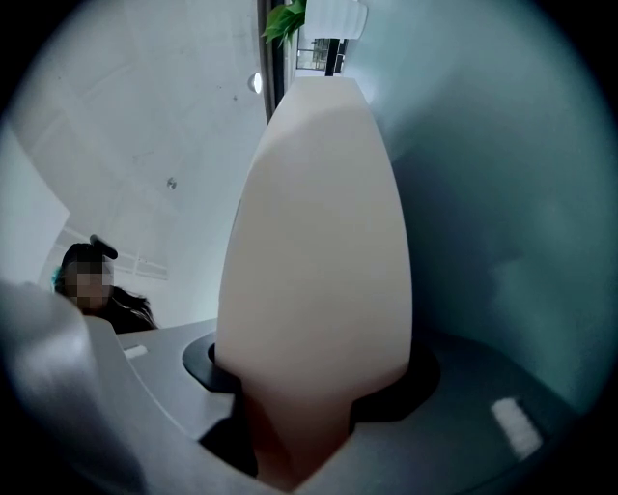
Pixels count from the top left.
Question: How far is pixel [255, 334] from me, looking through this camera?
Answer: 49mm.

